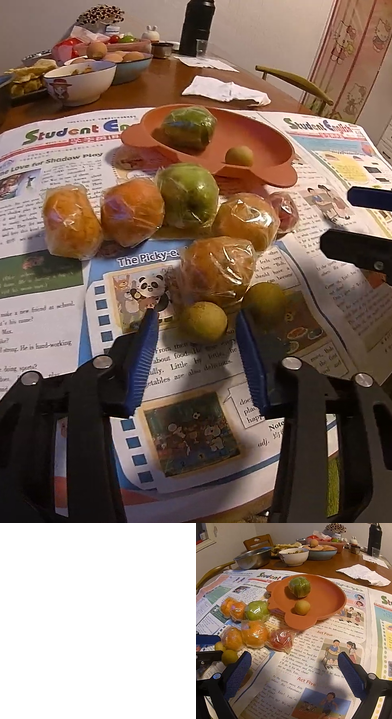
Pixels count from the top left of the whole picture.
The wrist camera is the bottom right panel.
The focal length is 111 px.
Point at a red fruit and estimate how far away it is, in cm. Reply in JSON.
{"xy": [280, 639], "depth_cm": 14.2}
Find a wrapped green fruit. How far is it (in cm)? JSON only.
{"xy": [300, 587], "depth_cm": 20.5}
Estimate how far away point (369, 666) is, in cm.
12.2
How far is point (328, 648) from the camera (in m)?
0.15
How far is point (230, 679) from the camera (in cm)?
6.5
